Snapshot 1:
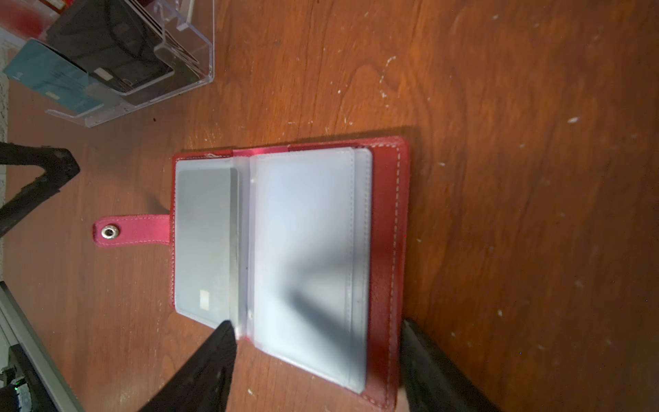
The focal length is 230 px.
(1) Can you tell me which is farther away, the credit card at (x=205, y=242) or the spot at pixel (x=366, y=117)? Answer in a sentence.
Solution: For the credit card at (x=205, y=242) versus the spot at pixel (x=366, y=117), the deeper object is the credit card at (x=205, y=242).
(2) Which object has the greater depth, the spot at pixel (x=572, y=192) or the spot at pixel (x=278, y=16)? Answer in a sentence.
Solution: Of the spot at pixel (x=572, y=192) and the spot at pixel (x=278, y=16), the more distant from the viewpoint is the spot at pixel (x=278, y=16).
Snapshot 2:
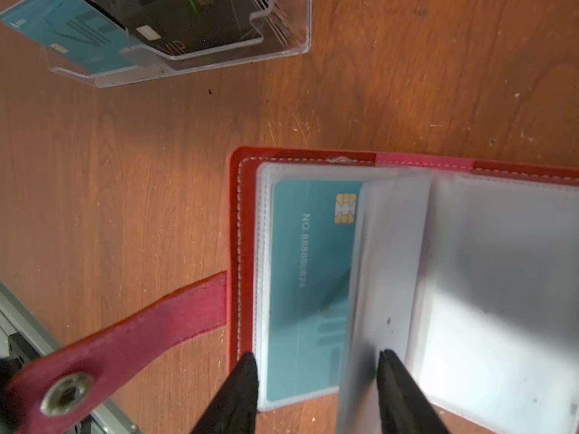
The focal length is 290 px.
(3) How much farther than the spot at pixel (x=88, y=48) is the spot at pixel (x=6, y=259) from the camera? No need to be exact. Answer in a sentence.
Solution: The spot at pixel (x=6, y=259) is more remote from the camera than the spot at pixel (x=88, y=48) by 249 mm.
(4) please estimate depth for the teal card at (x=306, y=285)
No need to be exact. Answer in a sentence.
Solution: Relative to the camera, the teal card at (x=306, y=285) sits at a depth of 101 mm.
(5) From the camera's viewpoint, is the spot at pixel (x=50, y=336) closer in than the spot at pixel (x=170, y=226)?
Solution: no
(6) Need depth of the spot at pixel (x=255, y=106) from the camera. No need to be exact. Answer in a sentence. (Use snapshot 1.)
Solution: The range from the camera to the spot at pixel (x=255, y=106) is 135 mm.
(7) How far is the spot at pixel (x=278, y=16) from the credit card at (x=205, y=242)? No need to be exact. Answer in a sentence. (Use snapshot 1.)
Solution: The Euclidean distance from the spot at pixel (x=278, y=16) to the credit card at (x=205, y=242) measures 126 mm.
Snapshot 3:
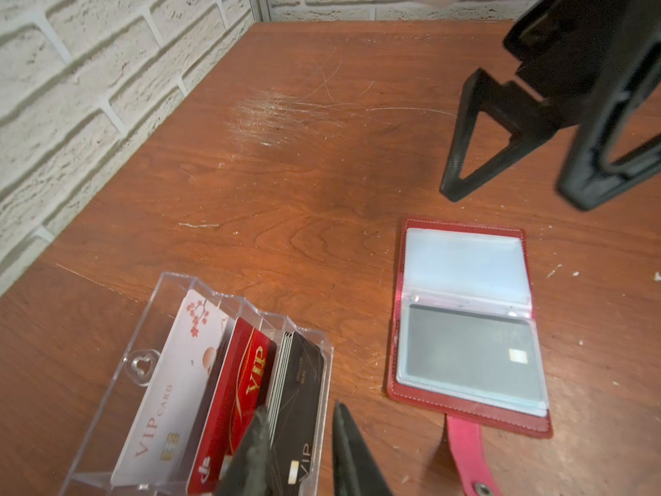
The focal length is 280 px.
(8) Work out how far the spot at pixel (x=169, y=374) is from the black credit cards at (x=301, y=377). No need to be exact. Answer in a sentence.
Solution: distance from the spot at pixel (x=169, y=374) to the black credit cards at (x=301, y=377) is roughly 83 mm
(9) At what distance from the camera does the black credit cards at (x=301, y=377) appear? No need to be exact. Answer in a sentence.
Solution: The range from the camera to the black credit cards at (x=301, y=377) is 186 mm.
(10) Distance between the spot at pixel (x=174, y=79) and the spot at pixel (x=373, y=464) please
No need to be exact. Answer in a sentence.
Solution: Going straight from the spot at pixel (x=174, y=79) to the spot at pixel (x=373, y=464) covers 575 mm.
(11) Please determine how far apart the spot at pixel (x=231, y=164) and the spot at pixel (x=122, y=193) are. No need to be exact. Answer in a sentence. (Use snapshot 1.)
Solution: The spot at pixel (x=231, y=164) and the spot at pixel (x=122, y=193) are 162 mm apart.
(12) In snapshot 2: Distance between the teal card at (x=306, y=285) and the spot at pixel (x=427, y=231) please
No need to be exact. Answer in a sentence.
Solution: From the teal card at (x=306, y=285) to the spot at pixel (x=427, y=231) it is 54 mm.
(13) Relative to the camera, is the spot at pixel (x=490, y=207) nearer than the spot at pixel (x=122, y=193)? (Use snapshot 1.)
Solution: yes
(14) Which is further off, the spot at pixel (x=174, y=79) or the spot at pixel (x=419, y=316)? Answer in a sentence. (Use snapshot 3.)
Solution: As for the spot at pixel (x=174, y=79) and the spot at pixel (x=419, y=316), the farther away is the spot at pixel (x=174, y=79).
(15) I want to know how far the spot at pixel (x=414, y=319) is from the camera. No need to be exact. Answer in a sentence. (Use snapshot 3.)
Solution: The distance between the camera and the spot at pixel (x=414, y=319) comes out to 230 mm.
